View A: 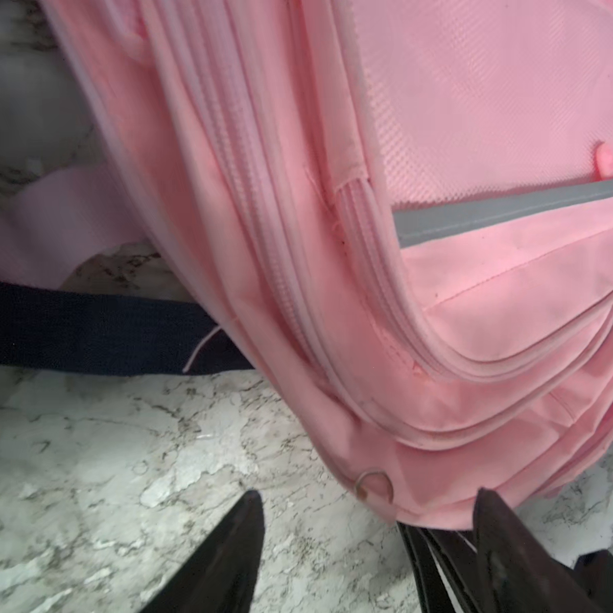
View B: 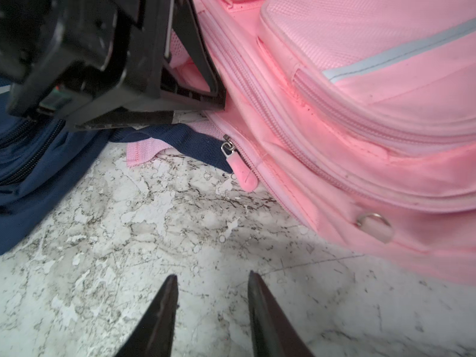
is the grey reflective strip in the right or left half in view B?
right

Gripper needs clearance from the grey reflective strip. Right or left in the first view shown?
left

